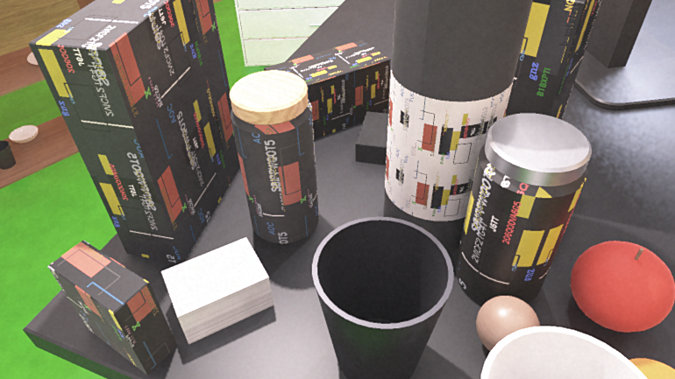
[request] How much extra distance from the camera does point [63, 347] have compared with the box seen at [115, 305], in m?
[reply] ~0.07 m
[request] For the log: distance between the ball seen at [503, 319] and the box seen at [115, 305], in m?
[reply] ~0.25 m
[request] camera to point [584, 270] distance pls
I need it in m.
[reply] ~0.36 m
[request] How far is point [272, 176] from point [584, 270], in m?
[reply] ~0.24 m
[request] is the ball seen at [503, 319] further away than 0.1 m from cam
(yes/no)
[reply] yes
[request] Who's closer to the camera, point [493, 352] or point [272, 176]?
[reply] point [493, 352]
